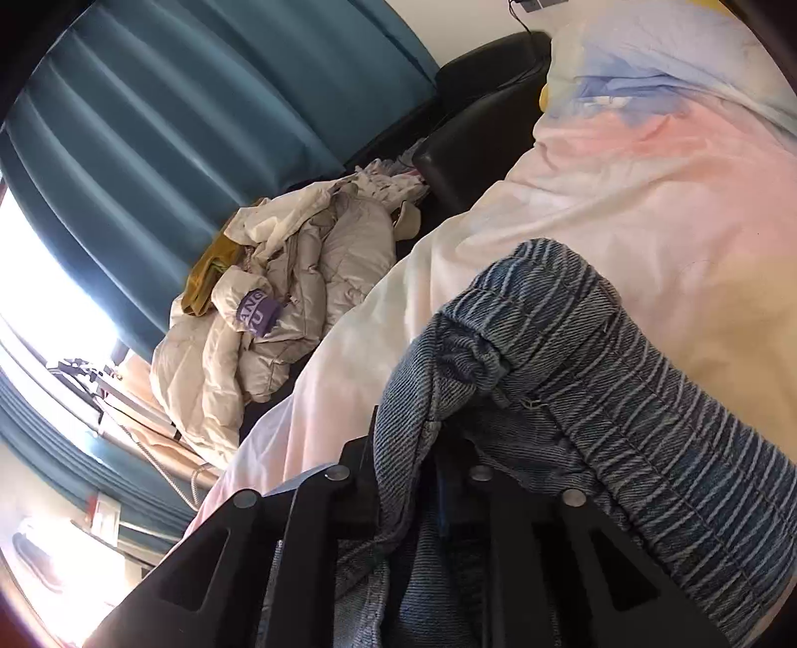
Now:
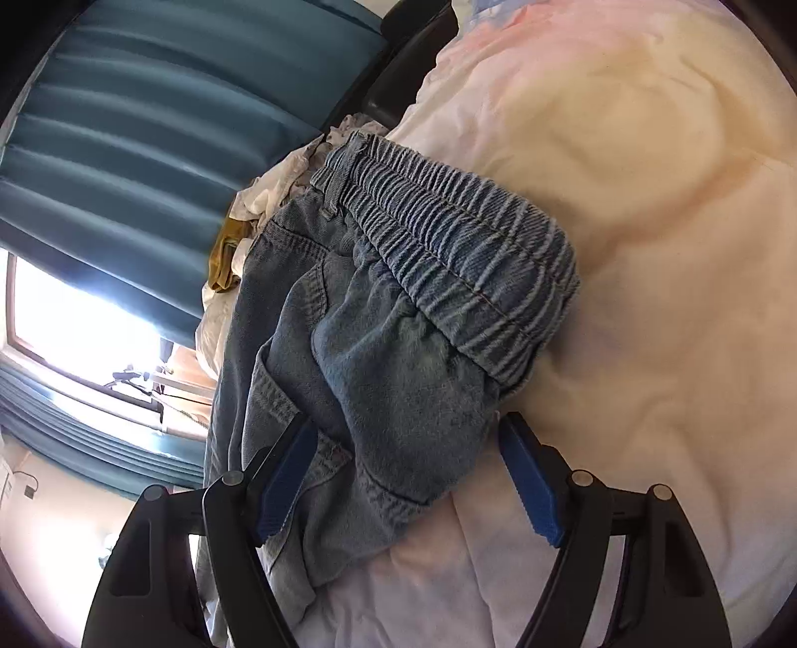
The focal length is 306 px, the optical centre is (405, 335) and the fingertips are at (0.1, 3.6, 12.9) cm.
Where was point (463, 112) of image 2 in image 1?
[665, 257]
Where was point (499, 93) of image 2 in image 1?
[718, 258]
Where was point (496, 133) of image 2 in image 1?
[705, 312]
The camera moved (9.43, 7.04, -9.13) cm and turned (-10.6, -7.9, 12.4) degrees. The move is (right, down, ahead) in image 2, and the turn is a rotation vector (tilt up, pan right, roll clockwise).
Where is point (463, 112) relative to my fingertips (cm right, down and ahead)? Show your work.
Match in image 1: (665, 257)
Lens distortion: too large to triangulate
Depth ≈ 17.7 cm
Right of the camera ≈ 4.2 cm
Down from the camera ≈ -16.3 cm
Offset = (right, down, depth) - fingertips = (4.2, -16.3, 17.7) - (0.1, 3.6, 12.9) = (4.1, -19.9, 4.8) cm
Between the fingers? no
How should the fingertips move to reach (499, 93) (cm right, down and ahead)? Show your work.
Match in image 1: (718, 258)
Lens distortion: too large to triangulate
Depth ≈ 14.7 cm
Right of the camera ≈ 6.2 cm
Down from the camera ≈ -15.9 cm
Offset = (right, down, depth) - fingertips = (6.2, -15.9, 14.7) - (0.1, 3.6, 12.9) = (6.1, -19.5, 1.8) cm
Between the fingers? no
